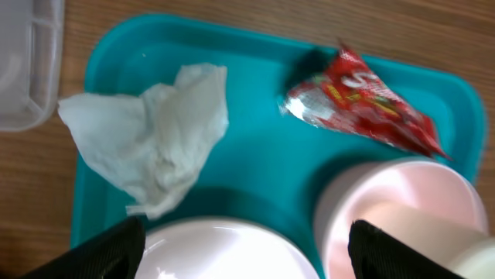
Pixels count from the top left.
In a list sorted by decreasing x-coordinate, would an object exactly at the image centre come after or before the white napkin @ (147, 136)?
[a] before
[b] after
[a] before
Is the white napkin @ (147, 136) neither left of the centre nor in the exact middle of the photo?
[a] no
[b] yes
[a] no
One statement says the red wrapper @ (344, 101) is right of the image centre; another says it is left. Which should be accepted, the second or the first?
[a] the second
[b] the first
[b] the first
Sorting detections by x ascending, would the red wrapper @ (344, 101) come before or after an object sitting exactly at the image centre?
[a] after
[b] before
[a] after
